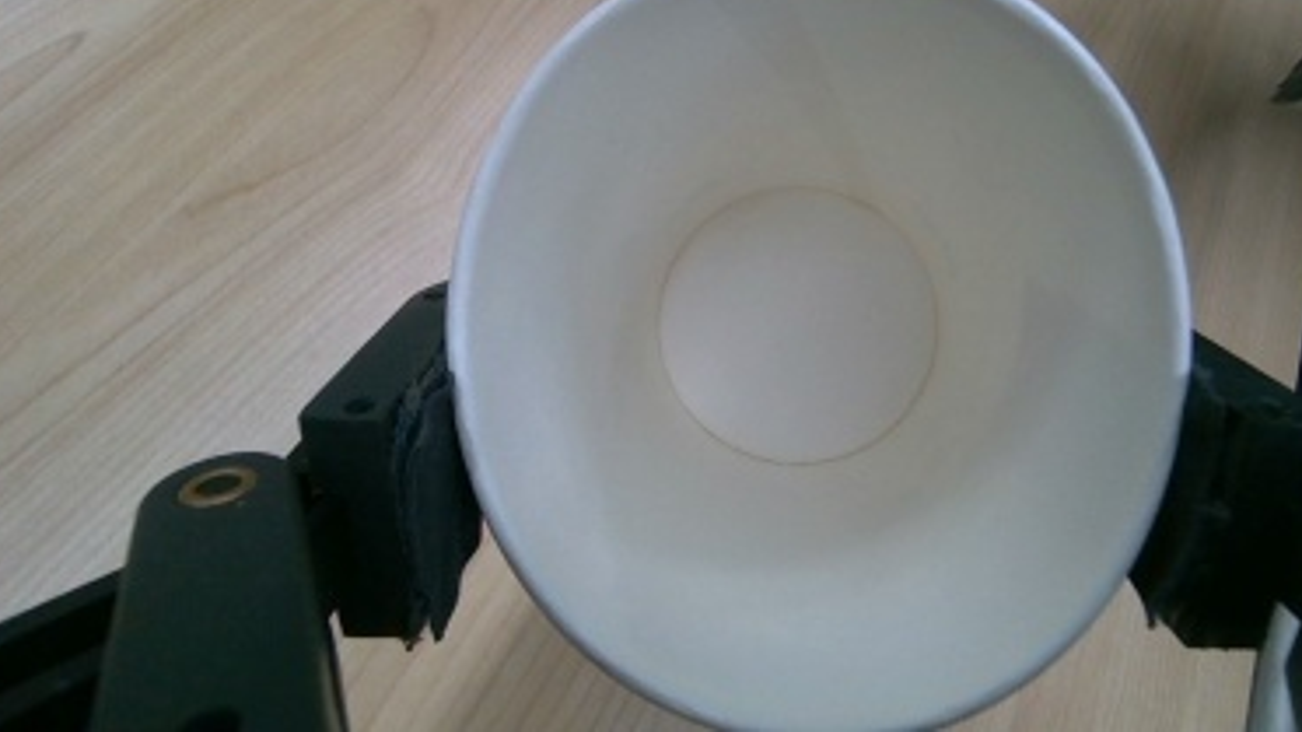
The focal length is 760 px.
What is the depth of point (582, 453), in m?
0.09
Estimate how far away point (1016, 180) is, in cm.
9.0
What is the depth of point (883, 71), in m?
0.09
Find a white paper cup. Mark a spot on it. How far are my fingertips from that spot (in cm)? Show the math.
Where the fingertips would meet: at (757, 325), depth ~ 11.2 cm
White paper cup: at (820, 316), depth ~ 12.7 cm
Ahead = object depth - fingertip depth = 12.7 - 11.2 = 1.5 cm
Right of the fingertips ~ 1.2 cm
Down from the fingertips ~ -0.1 cm
Straight-line distance = sqrt(ahead**2 + right**2 + down**2) = sqrt(1.5**2 + 1.2**2 + (-0.1)**2) = 1.9 cm
